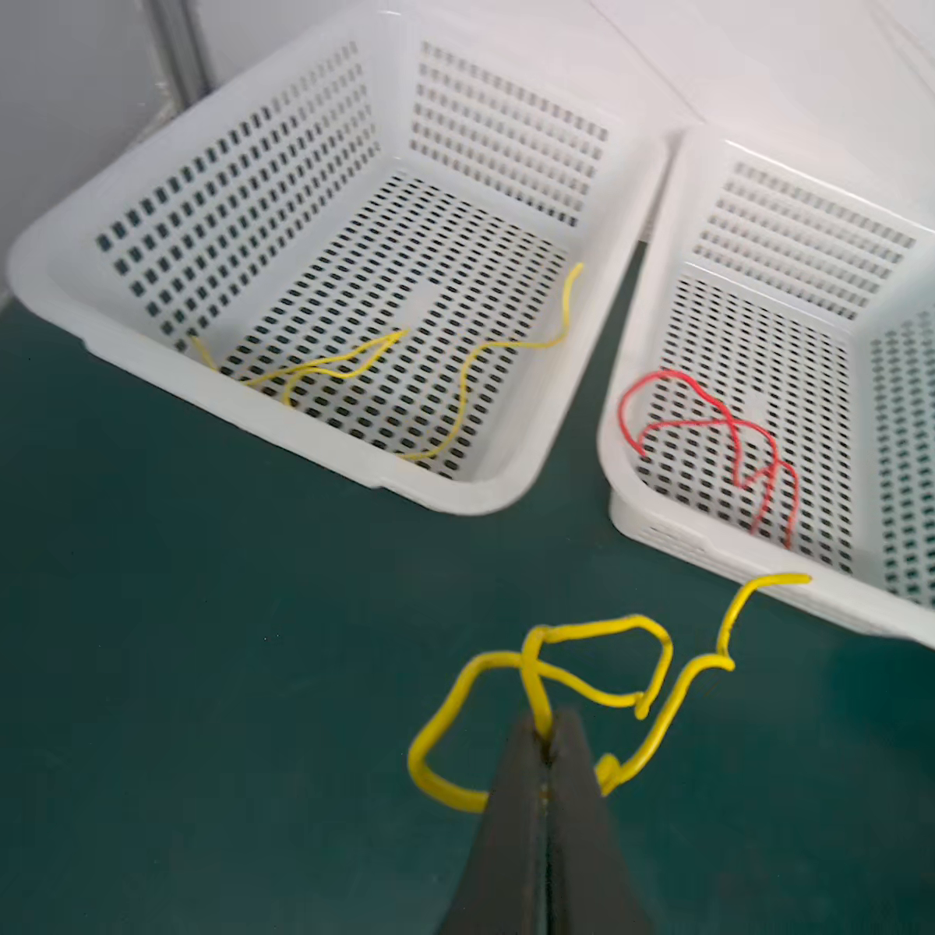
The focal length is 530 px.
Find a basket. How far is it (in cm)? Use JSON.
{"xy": [386, 189], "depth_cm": 44.8}
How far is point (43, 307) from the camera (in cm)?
22.8
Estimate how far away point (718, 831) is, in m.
0.283
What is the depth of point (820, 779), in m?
0.307
